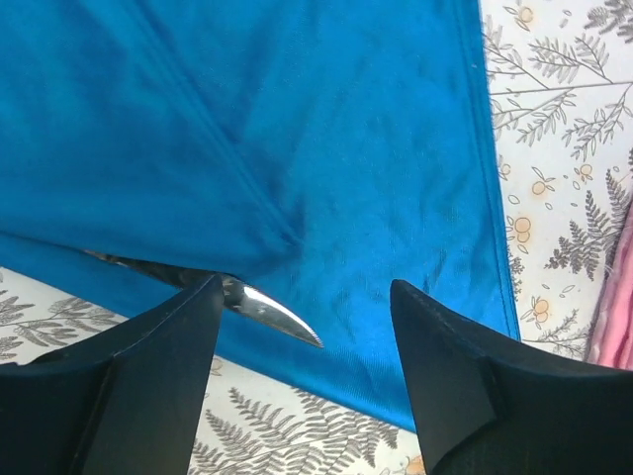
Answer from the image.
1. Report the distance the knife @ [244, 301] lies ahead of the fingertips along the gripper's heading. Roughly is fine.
0.03 metres.
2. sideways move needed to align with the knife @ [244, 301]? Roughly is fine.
Left: 0.03 metres.
